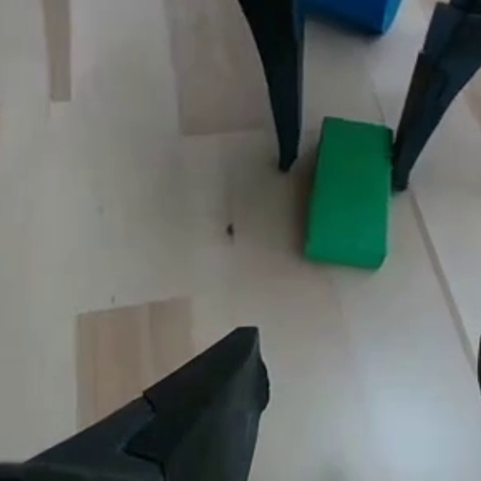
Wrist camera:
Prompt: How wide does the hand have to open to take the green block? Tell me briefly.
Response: Around 29 millimetres across.

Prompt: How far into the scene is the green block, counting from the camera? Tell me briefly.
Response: Approximately 207 millimetres.

